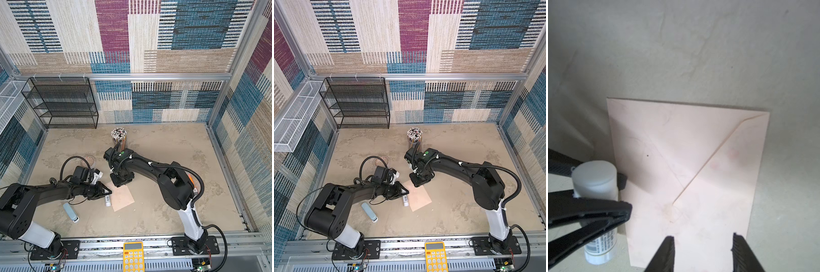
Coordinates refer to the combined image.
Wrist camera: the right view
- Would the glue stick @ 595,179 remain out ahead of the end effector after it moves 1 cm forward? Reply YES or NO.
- YES
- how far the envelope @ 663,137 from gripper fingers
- Roughly 7.0 cm.
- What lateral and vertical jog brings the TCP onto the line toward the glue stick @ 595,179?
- Shift it 6.5 cm left and 2.5 cm up.
